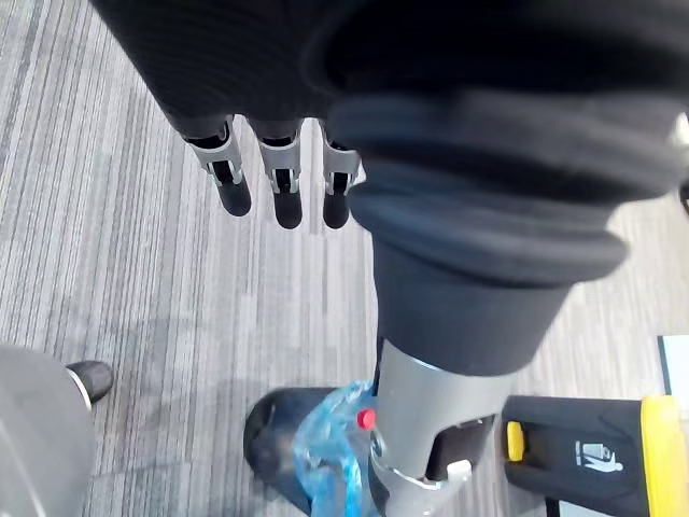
Where in the image do you see a small bin, and how far from the camera (in cm)? Return JSON.

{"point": [273, 432], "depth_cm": 53}

